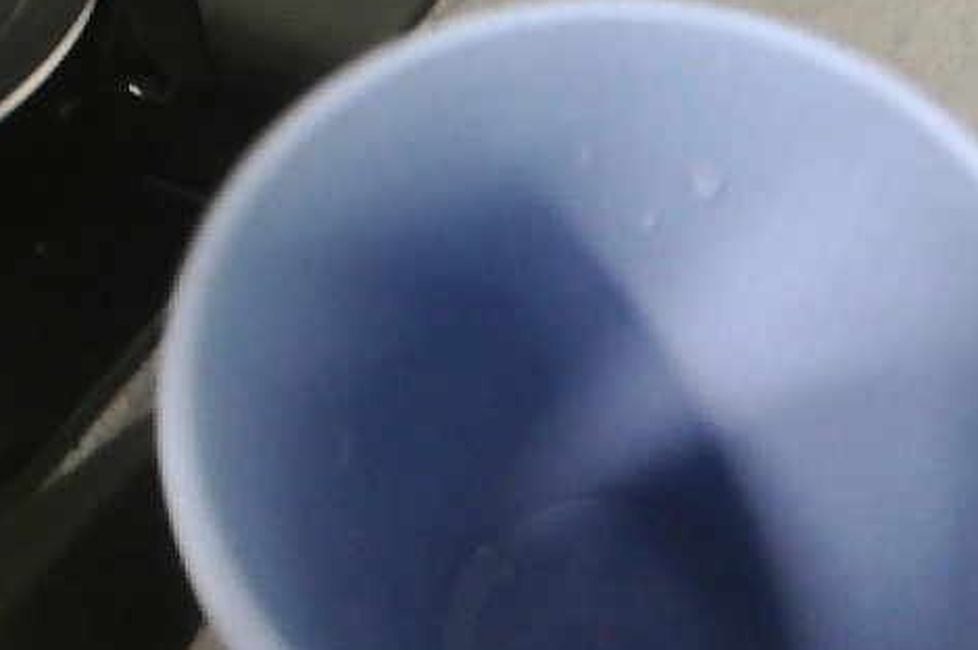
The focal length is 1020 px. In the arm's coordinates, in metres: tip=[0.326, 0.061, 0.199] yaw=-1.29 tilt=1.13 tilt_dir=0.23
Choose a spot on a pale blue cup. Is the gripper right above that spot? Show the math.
Pale blue cup: pixel (630, 363)
Spot straight below the gripper: (568, 617)
Error right in the picture ≈ 0.006 m
Error up in the picture ≈ 0.018 m
Picture right, in the arm's axes = (cos(yaw), sin(yaw)) = (cos(-1.29), sin(-1.29)) = (0.277, -0.961)
Picture up, in the arm's axes = (-sin(yaw), cos(yaw)) = (0.961, 0.277)
Move = error right × picture right + error up × picture up = 0.006 × (0.277, -0.961) + 0.018 × (0.961, 0.277) = (0.019, -0.001) m
New position = tip + move = (0.326, 0.061) + (0.019, -0.001) = (0.345, 0.060) m
Distance to move = √(0.019² + (-0.001)²) = 0.019 m
Lined up (within 0.02 m)? 0.019 < 0.02, so yes
